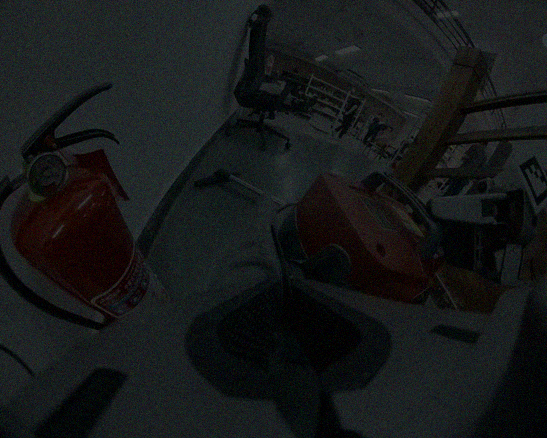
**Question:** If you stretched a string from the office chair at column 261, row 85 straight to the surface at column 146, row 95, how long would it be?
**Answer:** 1057 millimeters

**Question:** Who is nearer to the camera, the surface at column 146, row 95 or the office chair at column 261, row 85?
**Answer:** the surface at column 146, row 95

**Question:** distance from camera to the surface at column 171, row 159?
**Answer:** 533 millimeters

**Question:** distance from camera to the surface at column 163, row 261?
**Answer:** 454 millimeters

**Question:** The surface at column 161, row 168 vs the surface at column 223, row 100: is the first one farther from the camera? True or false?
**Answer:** false

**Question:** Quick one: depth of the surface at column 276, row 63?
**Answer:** 3895 millimeters

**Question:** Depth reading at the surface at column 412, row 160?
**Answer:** 715 millimeters

